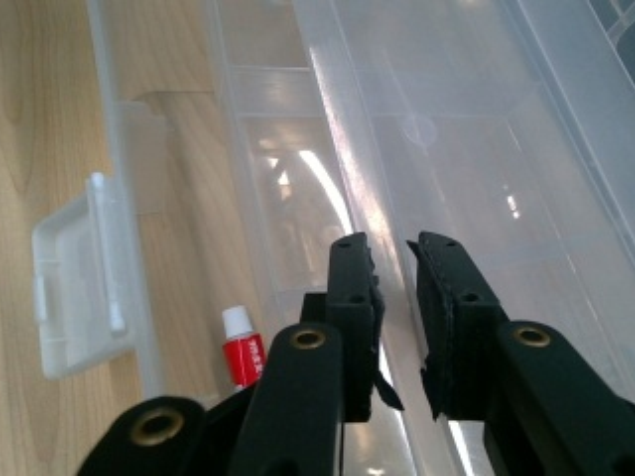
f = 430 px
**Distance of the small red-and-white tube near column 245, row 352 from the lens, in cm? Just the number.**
23.7

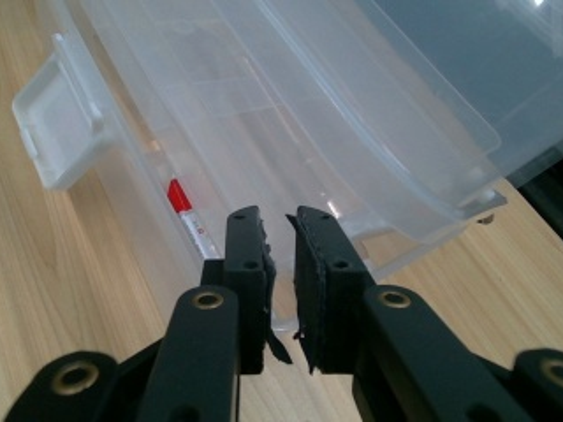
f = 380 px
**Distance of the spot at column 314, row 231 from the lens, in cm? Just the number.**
9.3

